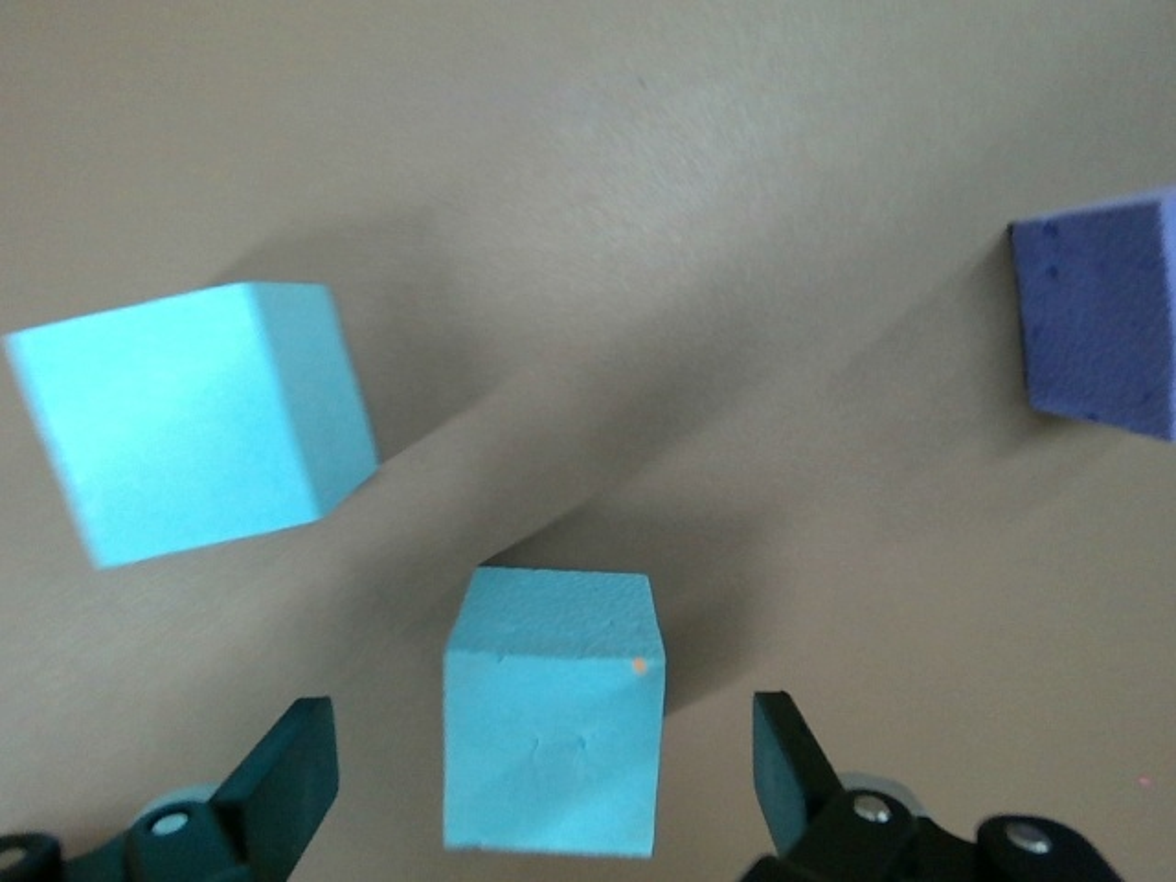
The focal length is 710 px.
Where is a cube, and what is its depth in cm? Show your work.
Pixel: (1096, 265)
Edge pixels: (1093, 206), (1093, 419)
Size in pixels = 419 - 206 = 213 px
True size ≈ 6.0 cm
Distance = focal length · true size / size in pixels = 710 · 6.0 / 213 = 20.0 cm
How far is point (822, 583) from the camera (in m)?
0.245
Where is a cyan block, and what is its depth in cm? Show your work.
Pixel: (203, 418)
Edge pixels: (167, 298), (224, 539)
Size in pixels = √((224 - 167)² + (539 - 298)²) = 248 px
True size ≈ 6.1 cm
Distance = focal length · true size / size in pixels = 710 · 6.1 / 248 = 17.5 cm
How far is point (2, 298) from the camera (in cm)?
22.5
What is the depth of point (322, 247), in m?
0.222
